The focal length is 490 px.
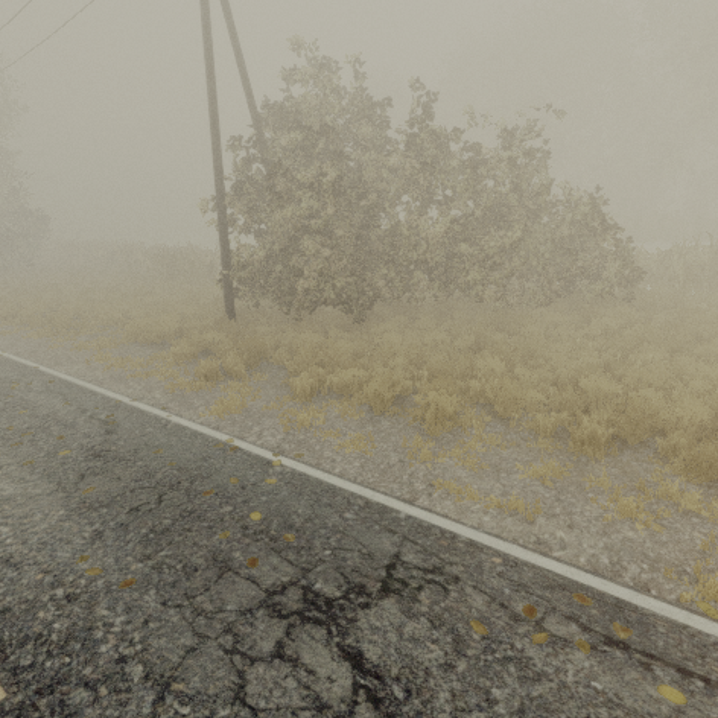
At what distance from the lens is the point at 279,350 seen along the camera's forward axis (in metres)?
11.4

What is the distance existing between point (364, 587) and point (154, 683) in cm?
174

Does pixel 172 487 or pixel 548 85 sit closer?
pixel 172 487

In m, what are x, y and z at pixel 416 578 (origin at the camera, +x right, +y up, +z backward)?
(0.50, -1.95, -4.40)

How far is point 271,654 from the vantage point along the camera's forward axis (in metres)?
3.66

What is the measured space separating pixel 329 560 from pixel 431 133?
11302 millimetres

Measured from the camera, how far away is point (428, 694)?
3.36 meters

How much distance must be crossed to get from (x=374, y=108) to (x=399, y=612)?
1376cm

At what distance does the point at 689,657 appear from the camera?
143 inches

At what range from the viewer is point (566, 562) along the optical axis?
472cm

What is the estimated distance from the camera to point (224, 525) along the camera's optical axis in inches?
204

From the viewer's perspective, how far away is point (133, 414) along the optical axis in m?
8.25

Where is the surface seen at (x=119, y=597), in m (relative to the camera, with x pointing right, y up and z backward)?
(-2.10, -2.07, -4.24)

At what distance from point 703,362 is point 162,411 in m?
9.90

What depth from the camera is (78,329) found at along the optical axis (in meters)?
15.5

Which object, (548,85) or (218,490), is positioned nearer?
(218,490)

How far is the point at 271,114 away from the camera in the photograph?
14699 mm

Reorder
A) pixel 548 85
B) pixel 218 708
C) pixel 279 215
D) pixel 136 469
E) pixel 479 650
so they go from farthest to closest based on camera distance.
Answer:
pixel 548 85 → pixel 279 215 → pixel 136 469 → pixel 479 650 → pixel 218 708

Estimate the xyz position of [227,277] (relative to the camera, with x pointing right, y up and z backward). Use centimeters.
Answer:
(-379, 235, -1376)

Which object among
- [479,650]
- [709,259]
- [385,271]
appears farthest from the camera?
[709,259]

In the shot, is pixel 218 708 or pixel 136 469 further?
pixel 136 469

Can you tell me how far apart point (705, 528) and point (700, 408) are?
2021 mm
